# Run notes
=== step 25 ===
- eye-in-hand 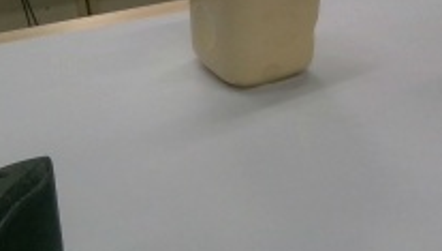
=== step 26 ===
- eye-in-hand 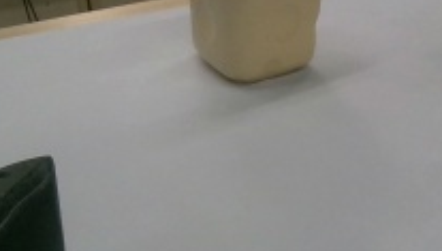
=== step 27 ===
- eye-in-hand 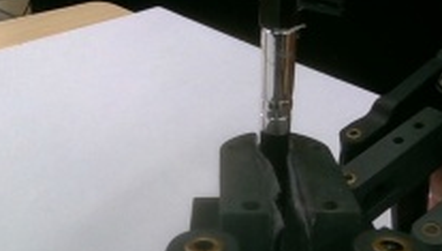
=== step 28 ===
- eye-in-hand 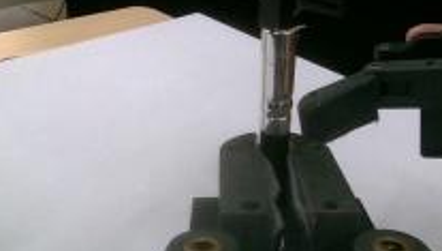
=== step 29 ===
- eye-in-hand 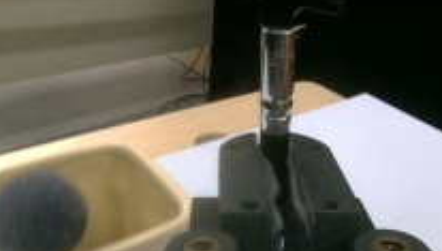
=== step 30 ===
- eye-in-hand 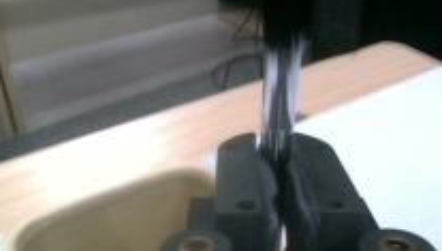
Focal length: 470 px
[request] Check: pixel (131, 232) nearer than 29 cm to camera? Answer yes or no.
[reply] yes
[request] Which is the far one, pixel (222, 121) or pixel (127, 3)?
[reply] pixel (127, 3)
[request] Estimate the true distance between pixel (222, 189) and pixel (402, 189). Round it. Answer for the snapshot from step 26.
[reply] approximately 10 cm
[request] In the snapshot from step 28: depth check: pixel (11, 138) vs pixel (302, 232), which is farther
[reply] pixel (11, 138)
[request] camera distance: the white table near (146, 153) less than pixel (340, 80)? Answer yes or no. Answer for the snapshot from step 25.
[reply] yes
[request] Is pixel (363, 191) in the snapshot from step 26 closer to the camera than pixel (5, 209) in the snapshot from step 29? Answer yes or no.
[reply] no
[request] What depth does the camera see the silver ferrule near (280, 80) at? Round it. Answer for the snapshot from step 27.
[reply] approximately 9 cm
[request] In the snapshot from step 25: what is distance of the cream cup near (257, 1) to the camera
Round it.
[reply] approximately 31 cm
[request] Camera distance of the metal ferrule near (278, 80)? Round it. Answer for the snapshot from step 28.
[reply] approximately 9 cm
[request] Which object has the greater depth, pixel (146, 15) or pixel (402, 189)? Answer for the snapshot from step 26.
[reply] pixel (146, 15)
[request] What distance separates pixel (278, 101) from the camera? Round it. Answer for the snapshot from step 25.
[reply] approximately 34 cm
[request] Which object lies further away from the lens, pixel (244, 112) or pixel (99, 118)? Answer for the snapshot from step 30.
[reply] pixel (99, 118)
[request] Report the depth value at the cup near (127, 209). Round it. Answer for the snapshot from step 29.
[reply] approximately 27 cm
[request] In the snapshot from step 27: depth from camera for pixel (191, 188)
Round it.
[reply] approximately 31 cm
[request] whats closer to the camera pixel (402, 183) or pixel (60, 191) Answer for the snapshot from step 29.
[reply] pixel (60, 191)
